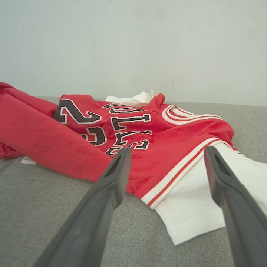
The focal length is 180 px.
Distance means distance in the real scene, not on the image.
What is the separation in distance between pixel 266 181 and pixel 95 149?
0.212 m

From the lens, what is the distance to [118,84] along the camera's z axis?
0.714 metres

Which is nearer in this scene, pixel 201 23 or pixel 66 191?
pixel 66 191

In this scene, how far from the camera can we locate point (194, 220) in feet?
0.568

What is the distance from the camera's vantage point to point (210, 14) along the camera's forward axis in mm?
500

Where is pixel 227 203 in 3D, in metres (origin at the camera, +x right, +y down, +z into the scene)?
(0.039, 0.030, 0.068)

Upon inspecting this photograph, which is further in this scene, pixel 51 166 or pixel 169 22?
pixel 169 22

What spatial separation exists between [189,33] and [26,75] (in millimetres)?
675

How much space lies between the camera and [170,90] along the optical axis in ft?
2.129

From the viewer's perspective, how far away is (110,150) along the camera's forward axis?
28.6 centimetres

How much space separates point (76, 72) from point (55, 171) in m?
0.566

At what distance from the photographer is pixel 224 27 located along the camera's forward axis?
49.9cm

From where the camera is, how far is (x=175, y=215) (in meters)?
0.181

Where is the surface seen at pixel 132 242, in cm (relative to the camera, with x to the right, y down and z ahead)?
(-0.2, 10.8, 17.5)

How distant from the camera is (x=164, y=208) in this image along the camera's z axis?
0.189m

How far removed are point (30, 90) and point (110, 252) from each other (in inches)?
34.03

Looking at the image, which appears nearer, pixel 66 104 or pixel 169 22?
pixel 66 104
